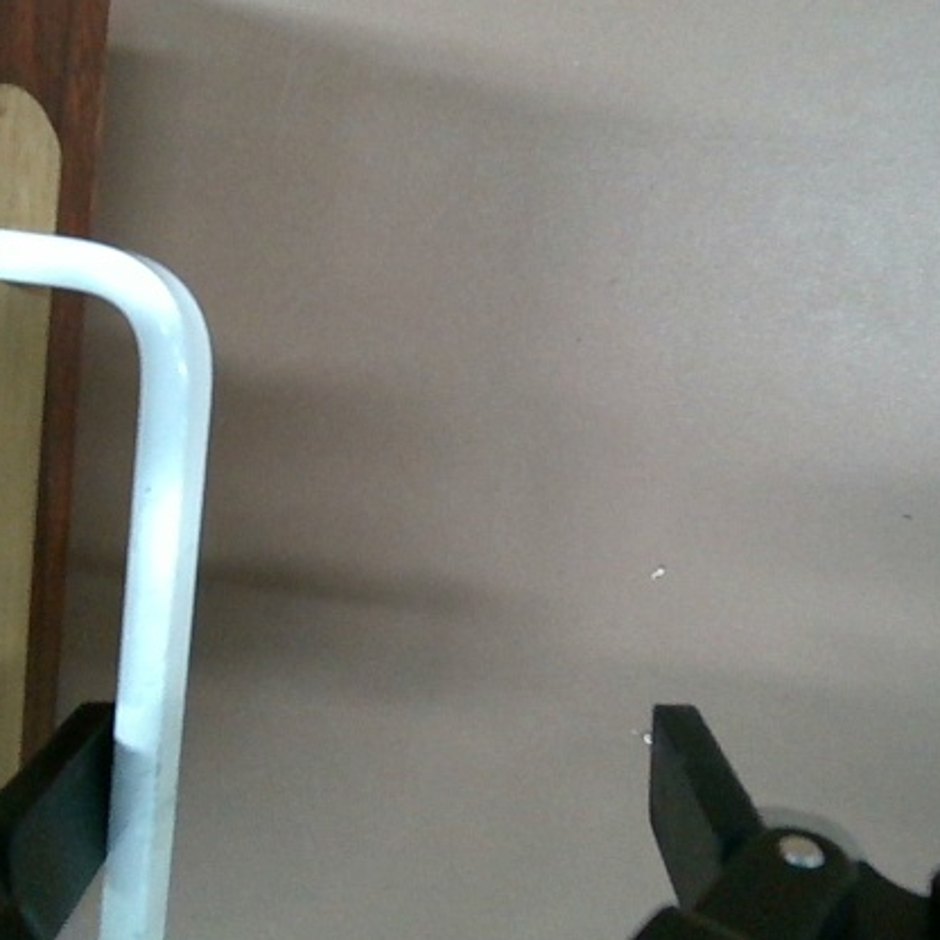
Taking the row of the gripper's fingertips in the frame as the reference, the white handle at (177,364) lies above it.
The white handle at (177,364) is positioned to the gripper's left.
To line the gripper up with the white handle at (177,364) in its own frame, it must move 7 cm up.
